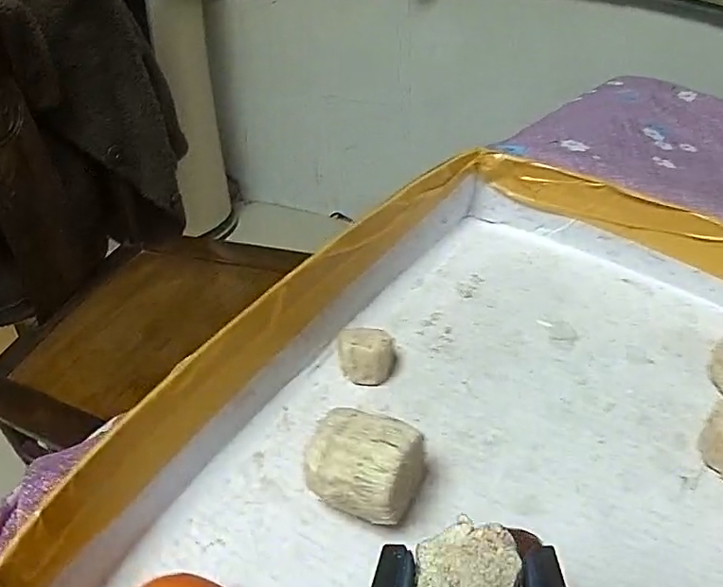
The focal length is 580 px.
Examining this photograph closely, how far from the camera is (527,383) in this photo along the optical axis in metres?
0.22

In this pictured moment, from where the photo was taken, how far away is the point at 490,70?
1.43 metres

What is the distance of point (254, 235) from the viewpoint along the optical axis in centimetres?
200.3

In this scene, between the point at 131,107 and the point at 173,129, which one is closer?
the point at 131,107

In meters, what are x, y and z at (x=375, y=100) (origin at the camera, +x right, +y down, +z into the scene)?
(0.023, -0.573, 1.667)

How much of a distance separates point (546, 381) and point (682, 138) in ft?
1.33

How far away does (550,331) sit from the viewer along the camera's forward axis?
0.797 ft

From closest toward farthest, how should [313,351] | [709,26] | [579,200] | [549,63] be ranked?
[313,351] < [579,200] < [709,26] < [549,63]

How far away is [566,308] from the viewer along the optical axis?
255 mm

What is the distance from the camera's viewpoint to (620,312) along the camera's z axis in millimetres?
253

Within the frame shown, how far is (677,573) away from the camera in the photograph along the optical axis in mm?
146

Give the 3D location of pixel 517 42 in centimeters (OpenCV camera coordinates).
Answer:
(35.8, -65.2, 134.9)

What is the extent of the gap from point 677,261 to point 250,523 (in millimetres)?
237

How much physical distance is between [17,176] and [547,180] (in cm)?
72.1

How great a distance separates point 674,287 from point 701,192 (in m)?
0.16

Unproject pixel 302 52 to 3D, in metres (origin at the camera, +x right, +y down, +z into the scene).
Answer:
(-0.207, -0.757, 1.717)

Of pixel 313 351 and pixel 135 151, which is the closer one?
pixel 313 351

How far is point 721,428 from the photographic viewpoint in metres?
0.17

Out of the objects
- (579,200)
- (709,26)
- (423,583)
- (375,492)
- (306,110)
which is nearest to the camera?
(423,583)

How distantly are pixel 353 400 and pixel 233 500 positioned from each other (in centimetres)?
5.9

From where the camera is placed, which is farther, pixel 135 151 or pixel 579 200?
pixel 135 151

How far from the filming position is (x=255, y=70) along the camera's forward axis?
6.052 feet

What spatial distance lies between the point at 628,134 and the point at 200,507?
0.47 metres
